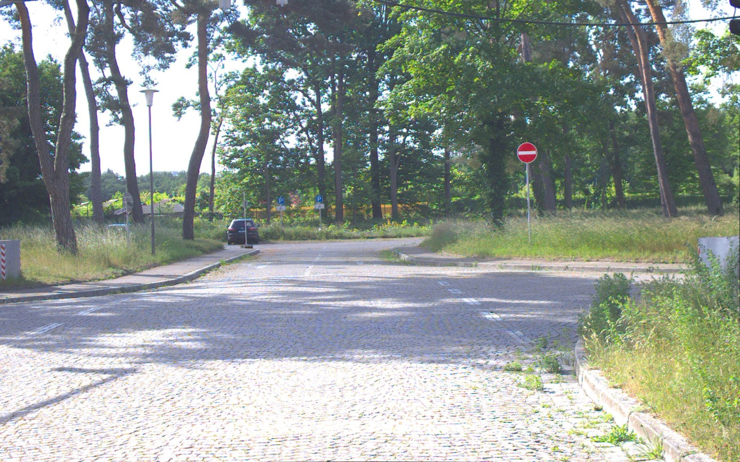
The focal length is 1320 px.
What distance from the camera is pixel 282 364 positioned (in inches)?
521

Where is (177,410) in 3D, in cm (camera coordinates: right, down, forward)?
(-148, 143, 1032)

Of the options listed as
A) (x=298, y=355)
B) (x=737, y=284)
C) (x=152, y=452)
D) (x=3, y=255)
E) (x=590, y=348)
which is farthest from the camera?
(x=3, y=255)

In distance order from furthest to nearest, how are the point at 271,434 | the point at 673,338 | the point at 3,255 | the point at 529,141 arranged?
the point at 529,141
the point at 3,255
the point at 673,338
the point at 271,434

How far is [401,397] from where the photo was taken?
428 inches

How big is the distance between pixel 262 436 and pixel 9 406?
3111 millimetres

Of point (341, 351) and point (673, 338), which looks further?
point (341, 351)

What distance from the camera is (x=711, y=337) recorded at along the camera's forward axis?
9.62 meters

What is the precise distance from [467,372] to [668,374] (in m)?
3.04

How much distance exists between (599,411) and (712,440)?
7.42 ft

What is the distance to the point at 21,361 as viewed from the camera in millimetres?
14368

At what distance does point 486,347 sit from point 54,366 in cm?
463

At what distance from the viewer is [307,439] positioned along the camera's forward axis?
8.90 meters

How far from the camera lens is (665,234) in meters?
34.1

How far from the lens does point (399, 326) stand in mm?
17144

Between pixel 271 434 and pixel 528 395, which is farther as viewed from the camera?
pixel 528 395

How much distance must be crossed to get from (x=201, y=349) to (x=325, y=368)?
264 centimetres

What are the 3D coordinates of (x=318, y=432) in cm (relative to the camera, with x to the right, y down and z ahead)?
(-34, 144, 926)

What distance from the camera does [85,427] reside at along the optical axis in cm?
963

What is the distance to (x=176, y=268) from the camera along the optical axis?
3758cm

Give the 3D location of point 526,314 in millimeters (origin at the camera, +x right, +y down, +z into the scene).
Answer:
(2230, 1235, 18565)

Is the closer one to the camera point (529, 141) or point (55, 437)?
point (55, 437)

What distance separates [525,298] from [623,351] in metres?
11.0
